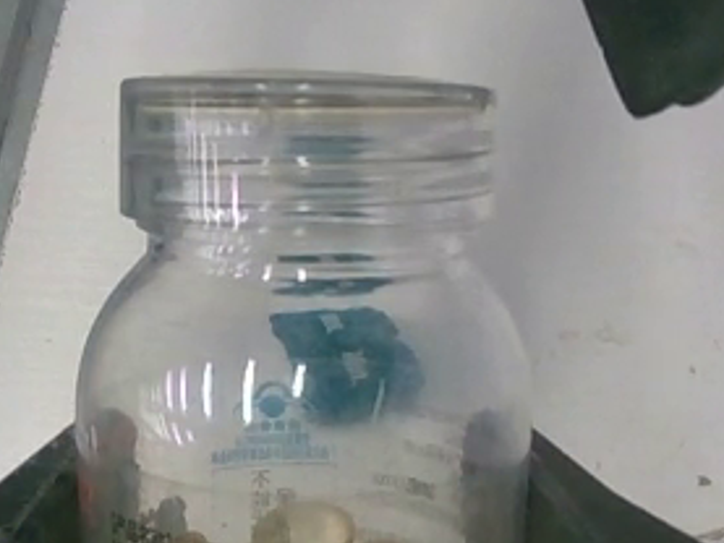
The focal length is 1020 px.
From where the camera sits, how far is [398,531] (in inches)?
3.81

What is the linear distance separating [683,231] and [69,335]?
0.20 m

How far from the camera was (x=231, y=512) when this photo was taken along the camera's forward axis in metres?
0.09

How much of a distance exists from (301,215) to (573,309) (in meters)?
0.25

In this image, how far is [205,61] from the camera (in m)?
0.37

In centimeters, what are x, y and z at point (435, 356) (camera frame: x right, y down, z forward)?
(0.7, 0.8, 9.8)

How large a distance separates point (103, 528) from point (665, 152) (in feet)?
0.96

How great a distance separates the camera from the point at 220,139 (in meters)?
0.09

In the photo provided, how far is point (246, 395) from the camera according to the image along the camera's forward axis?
0.09 meters

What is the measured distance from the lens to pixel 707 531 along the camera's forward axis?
305mm

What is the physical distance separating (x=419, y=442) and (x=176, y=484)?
24 mm

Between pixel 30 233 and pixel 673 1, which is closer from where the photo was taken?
pixel 673 1

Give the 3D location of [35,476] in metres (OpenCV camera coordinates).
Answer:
(-0.037, 0.023, 0.112)

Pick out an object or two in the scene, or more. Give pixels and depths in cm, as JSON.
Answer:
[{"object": "bottle", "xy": [304, 468], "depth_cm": 9.4}]

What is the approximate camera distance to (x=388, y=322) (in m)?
0.10

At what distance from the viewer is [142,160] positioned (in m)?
0.10

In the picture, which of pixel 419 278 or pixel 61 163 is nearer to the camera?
pixel 419 278
